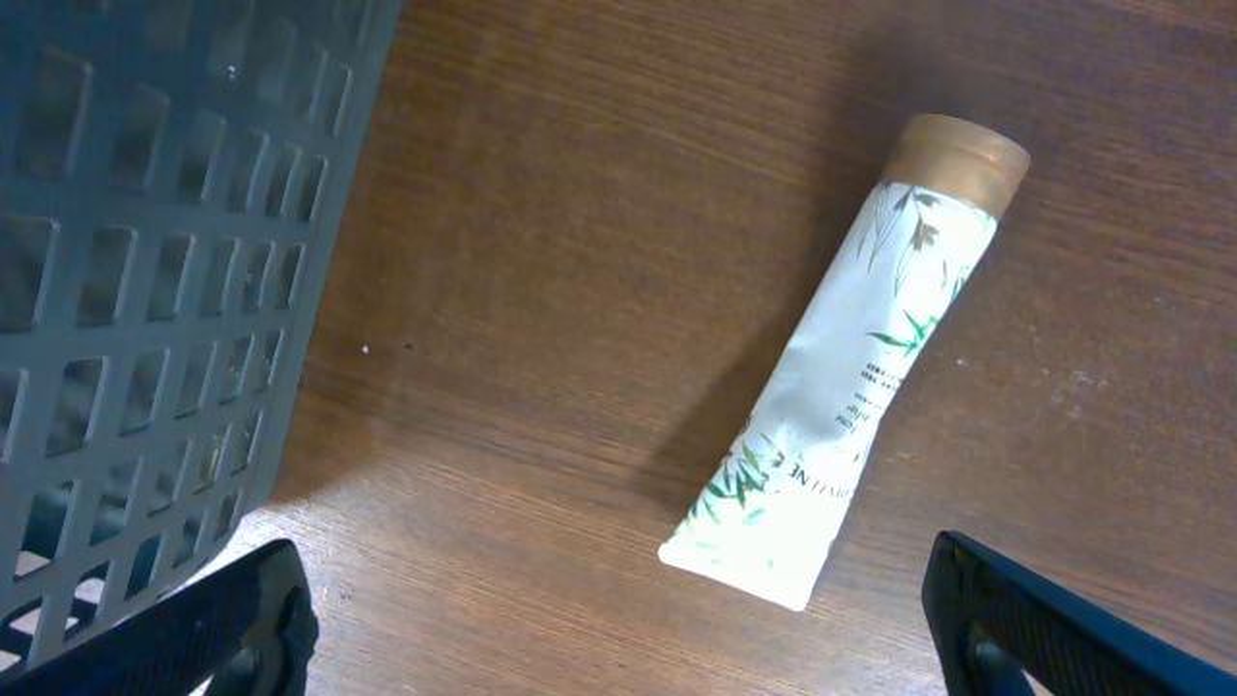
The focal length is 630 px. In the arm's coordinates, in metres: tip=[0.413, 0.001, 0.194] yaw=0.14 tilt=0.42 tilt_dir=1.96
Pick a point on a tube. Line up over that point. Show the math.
Tube: pixel (754, 538)
Spot straight below the gripper: (664, 400)
Error right in the picture ≈ 0.040 m
Error up in the picture ≈ -0.054 m
Picture right, in the arm's axes = (cos(yaw), sin(yaw)) = (cos(0.14), sin(0.14)) = (0.990, 0.140)
Picture up, in the arm's axes = (-sin(yaw), cos(yaw)) = (-0.140, 0.990)
Move = error right × picture right + error up × picture up = 0.040 × (0.990, 0.140) + (-0.054) × (-0.140, 0.990) = (0.047, -0.048) m
Goal = tip + move = (0.413, 0.001) + (0.047, -0.048) = (0.460, -0.047) m
Length of the move = √(0.047² + (-0.048)²) = 0.067 m
Already lined up (within 0.02 m)? 0.067 ≥ 0.02, so no
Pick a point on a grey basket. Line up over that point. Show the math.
Grey basket: pixel (186, 105)
Spot straight below the gripper: (664, 400)
Error right in the picture ≈ -0.129 m
Error up in the picture ≈ 0.097 m
Picture right, in the arm's axes = (cos(yaw), sin(yaw)) = (cos(0.14), sin(0.14)) = (0.990, 0.140)
Picture up, in the arm's axes = (-sin(yaw), cos(yaw)) = (-0.140, 0.990)
Move = error right × picture right + error up × picture up = -0.129 × (0.990, 0.140) + 0.097 × (-0.140, 0.990) = (-0.141, 0.078) m
Goal = tip + move = (0.413, 0.001) + (-0.141, 0.078) = (0.272, 0.079) m
Length of the move = √((-0.141)² + 0.078²) = 0.161 m
Already lined up (within 0.02 m)? 0.161 ≥ 0.02, so no
